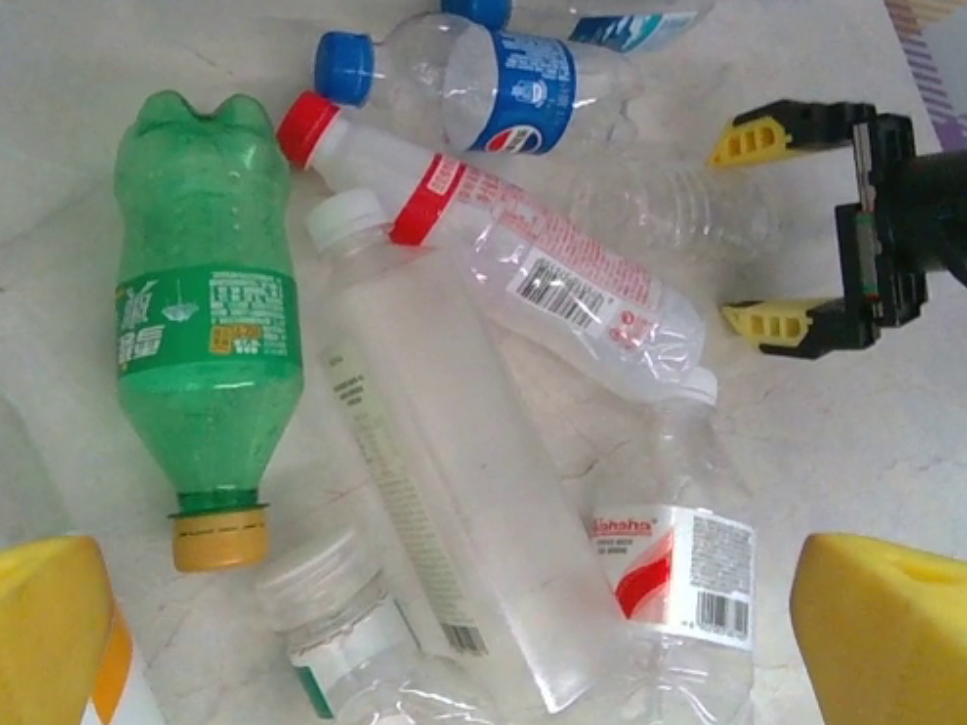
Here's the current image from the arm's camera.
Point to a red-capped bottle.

column 504, row 256

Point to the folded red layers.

I can't tell, because I don't see any folded red layers.

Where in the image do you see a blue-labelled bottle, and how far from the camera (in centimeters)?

column 504, row 81, 33.6 cm

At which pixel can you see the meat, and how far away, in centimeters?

I'd need a view that shows the meat, and this one doesn't.

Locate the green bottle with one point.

column 211, row 335

